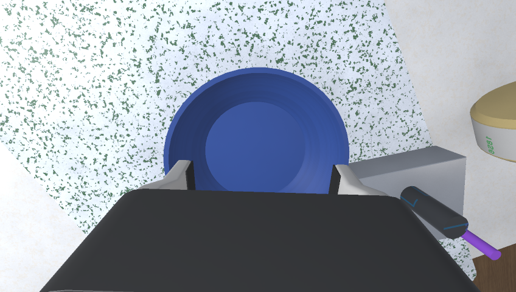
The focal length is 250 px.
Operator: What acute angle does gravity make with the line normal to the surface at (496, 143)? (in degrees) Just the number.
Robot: 88
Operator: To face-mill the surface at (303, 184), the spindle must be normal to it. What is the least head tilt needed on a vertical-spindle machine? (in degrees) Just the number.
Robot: 50
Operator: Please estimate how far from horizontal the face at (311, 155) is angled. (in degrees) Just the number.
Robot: 49
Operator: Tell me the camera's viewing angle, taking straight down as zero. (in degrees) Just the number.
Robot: 17
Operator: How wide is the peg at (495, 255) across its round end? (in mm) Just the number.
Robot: 8
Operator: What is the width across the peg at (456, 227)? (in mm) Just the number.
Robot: 16
